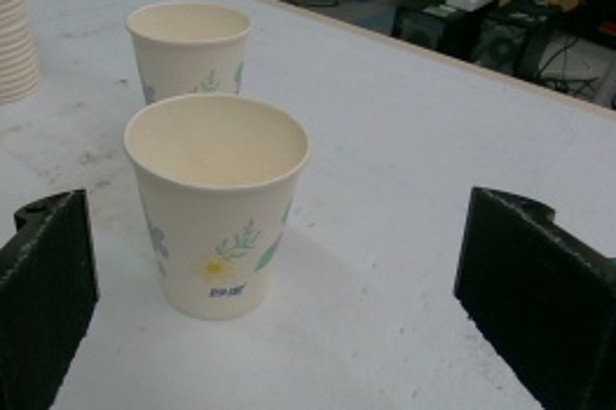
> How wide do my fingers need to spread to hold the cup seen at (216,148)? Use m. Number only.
0.059
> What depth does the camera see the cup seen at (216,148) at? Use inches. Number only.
9.1
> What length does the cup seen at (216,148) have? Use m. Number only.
0.096
